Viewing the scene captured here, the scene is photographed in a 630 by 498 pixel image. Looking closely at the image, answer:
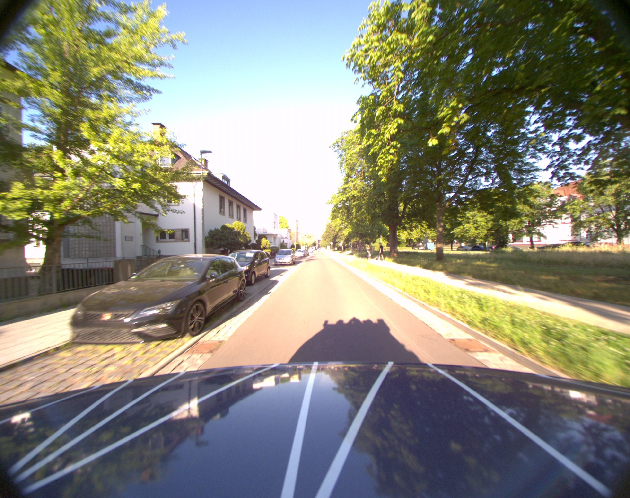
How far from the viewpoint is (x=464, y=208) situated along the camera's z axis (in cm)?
1561

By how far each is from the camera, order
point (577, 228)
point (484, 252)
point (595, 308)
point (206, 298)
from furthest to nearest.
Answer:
point (484, 252) > point (577, 228) > point (595, 308) > point (206, 298)

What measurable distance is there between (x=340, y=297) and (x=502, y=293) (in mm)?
5747

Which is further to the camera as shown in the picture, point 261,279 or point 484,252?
point 484,252

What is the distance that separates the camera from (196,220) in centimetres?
1857

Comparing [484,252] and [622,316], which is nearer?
[622,316]

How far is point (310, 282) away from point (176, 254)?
14.2 metres

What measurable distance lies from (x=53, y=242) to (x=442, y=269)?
702 inches

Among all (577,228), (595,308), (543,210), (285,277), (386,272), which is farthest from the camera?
(543,210)

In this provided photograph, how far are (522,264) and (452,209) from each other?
547 cm

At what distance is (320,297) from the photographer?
8338 mm

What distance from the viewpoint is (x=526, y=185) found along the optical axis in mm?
14036

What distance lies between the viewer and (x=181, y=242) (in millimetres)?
18599

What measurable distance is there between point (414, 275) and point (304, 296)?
8936mm

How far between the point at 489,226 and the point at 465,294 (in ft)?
139

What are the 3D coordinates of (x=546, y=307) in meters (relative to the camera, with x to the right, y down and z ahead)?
(6.25, 1.52, 6.01)

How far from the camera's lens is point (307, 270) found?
16164mm

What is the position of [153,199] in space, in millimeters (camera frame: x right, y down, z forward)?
(-5356, -1710, 7262)

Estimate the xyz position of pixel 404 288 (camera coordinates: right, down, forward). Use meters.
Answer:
(3.44, 1.43, 8.65)

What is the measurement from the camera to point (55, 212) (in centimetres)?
554

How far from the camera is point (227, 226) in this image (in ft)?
67.0

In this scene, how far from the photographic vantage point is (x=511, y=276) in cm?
998

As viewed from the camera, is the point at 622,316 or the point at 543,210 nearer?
the point at 622,316
